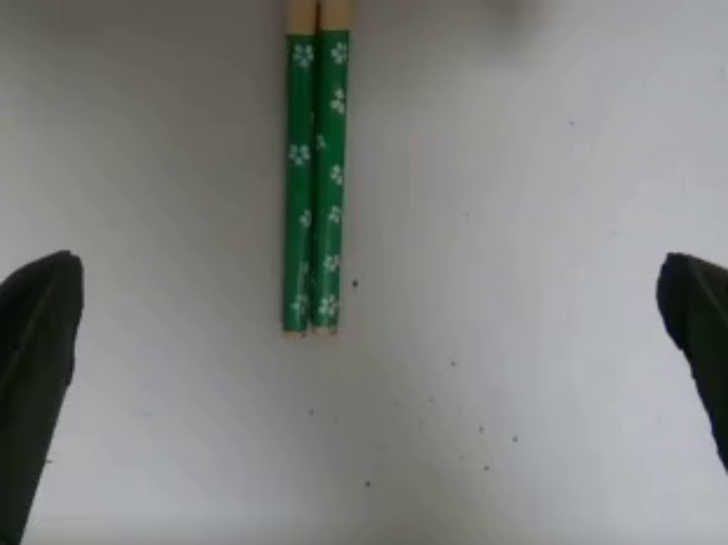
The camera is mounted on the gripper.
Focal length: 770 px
[INFO] distance camera to the surface at (314, 76): 18 cm
[INFO] the surface at (726, 176) distance to camera: 20 cm
[INFO] camera range to the surface at (195, 101): 18 cm
[INFO] viewer distance to the surface at (640, 64): 19 cm
[INFO] line length the surface at (640, 64) to the surface at (562, 169): 3 cm
[INFO] range the surface at (726, 176) to the surface at (314, 76): 11 cm
